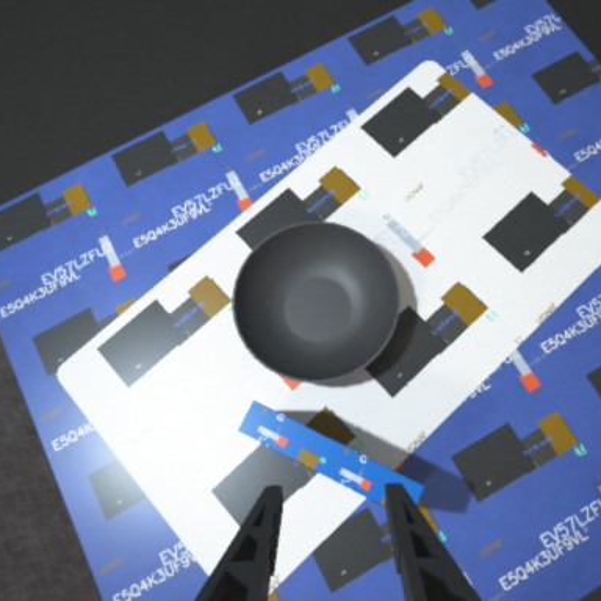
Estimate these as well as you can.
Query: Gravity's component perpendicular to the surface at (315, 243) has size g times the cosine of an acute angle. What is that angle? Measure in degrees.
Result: 49°
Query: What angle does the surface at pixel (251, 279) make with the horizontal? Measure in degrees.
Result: 56°
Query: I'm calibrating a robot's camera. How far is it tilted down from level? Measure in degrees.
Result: 73°
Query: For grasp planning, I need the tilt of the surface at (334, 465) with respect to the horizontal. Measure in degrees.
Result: 0°
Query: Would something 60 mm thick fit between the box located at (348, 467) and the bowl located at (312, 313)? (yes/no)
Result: no
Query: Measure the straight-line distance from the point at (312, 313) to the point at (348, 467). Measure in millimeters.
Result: 217 mm
